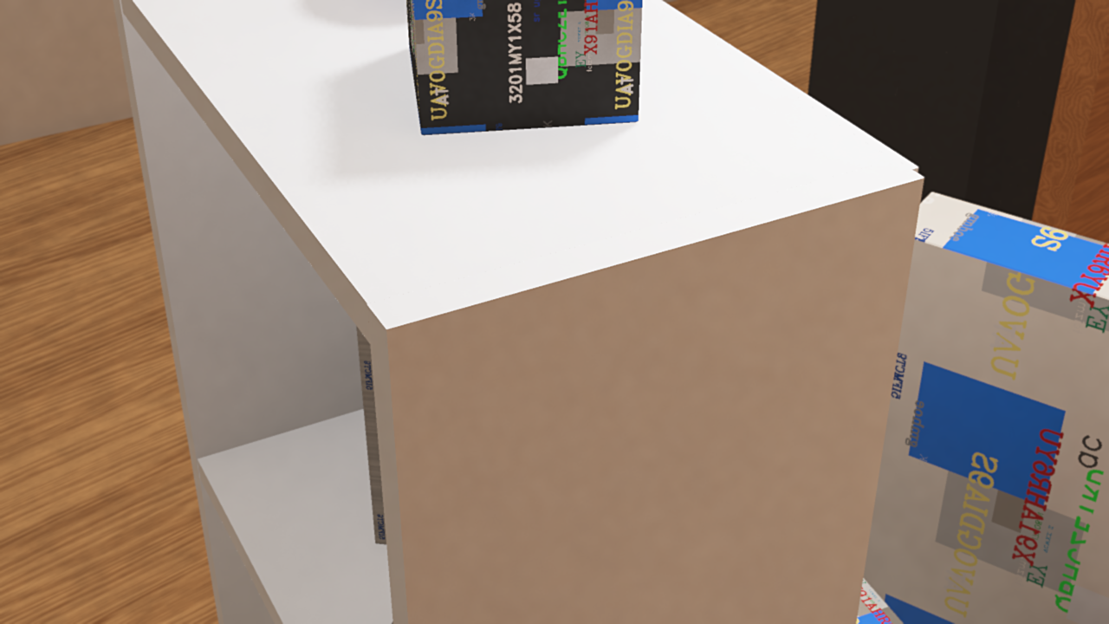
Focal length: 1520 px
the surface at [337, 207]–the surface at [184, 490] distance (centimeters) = 201.4
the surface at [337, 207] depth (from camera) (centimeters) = 46.3
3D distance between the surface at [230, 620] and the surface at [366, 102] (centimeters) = 39.7
